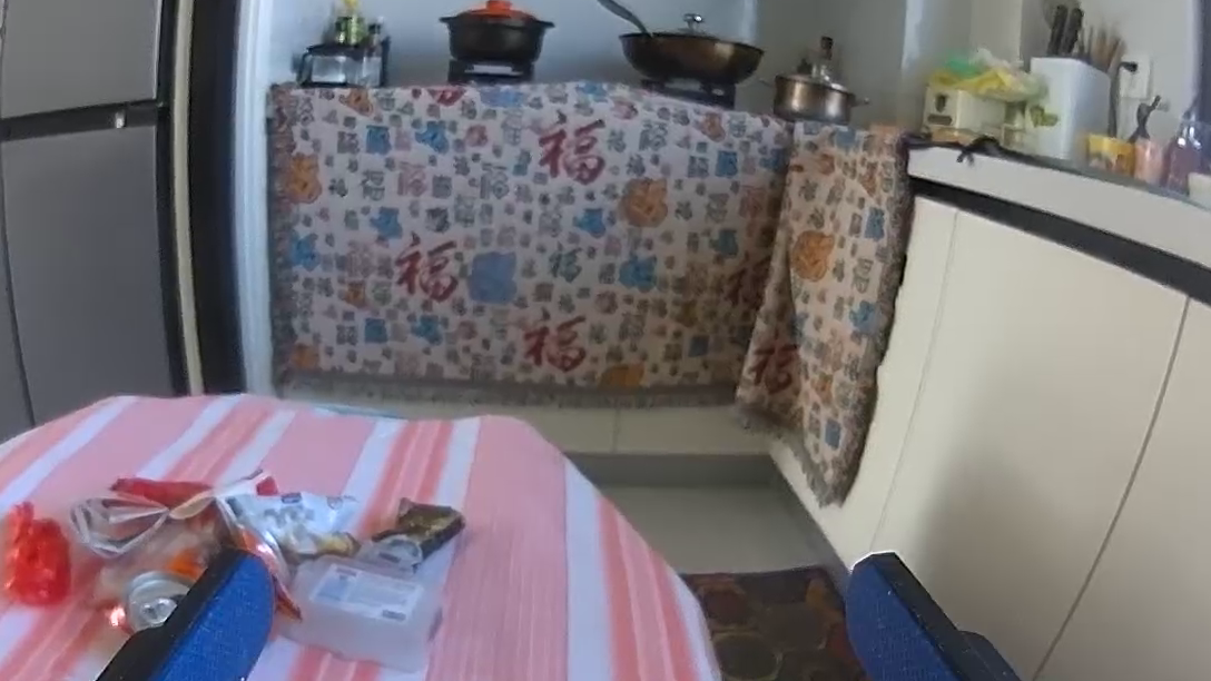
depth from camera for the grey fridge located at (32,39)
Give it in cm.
The distance between the lens and the grey fridge located at (32,39) is 92.4 centimetres.

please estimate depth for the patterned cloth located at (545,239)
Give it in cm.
From where the picture was taken, the patterned cloth located at (545,239) is about 118.0 centimetres away.

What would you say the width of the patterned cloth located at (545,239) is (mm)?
The physical width of the patterned cloth located at (545,239) comes out to 572 millimetres.

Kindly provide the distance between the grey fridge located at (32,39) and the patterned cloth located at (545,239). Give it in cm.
From the grey fridge located at (32,39) to the patterned cloth located at (545,239) it is 109.9 centimetres.

